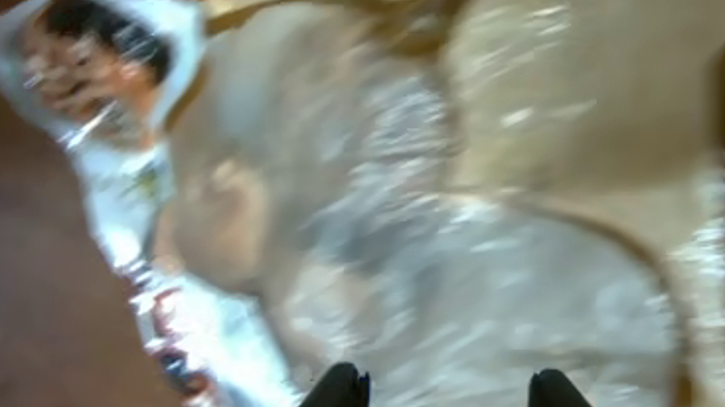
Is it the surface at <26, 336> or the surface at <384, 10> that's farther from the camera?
surface at <26, 336>
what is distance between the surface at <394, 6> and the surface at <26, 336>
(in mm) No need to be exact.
220
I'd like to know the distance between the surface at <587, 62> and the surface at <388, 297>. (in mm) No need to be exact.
74
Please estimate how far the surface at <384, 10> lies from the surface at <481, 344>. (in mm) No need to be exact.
83
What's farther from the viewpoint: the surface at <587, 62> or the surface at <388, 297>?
surface at <388, 297>
